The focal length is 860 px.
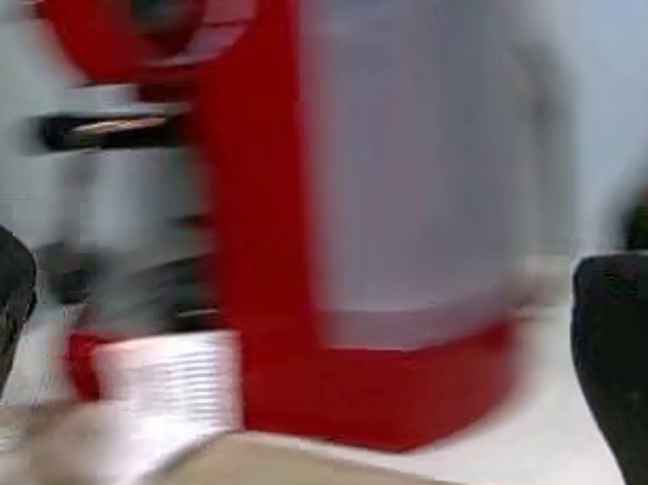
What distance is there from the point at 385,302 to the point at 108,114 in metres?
0.198

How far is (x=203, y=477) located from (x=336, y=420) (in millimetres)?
72

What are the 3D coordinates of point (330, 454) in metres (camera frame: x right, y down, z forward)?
(0.002, 0.105, 0.436)

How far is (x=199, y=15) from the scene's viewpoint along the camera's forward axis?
0.403 meters

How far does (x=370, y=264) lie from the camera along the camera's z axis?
41.1 centimetres

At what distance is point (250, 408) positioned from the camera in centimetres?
44.4

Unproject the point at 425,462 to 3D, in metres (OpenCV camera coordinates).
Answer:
(0.048, 0.106, 0.429)

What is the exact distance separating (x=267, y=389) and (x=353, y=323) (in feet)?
0.196

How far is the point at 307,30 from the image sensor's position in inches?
15.40

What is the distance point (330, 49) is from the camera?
39.2 cm

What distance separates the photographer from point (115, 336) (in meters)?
0.483

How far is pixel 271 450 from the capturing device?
1.429ft

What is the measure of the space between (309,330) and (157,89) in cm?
14.4

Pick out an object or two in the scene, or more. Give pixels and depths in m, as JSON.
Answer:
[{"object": "red coffee machine", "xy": [286, 119], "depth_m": 0.403}]

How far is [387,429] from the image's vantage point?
0.434 meters
